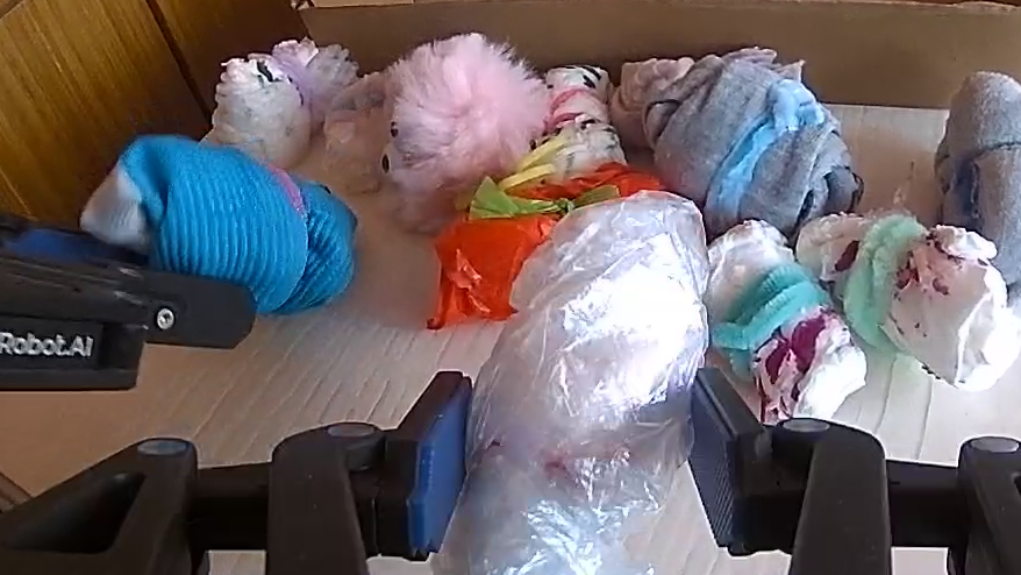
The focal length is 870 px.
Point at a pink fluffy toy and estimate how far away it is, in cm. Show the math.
Location: (470, 109)
Edges: (384, 170), (523, 61)
Apparent size = √((523 − 384)² + (170 − 61)²) = 177 px
Real size ≈ 5.7 cm
Distance from the camera = focal length × real size / apparent size = 870 × 5.7 / 177 = 28.0 cm
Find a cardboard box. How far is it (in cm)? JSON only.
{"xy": [890, 9], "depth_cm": 26.2}
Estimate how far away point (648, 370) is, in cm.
12.6
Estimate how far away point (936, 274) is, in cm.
18.9
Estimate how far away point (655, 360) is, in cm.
12.7
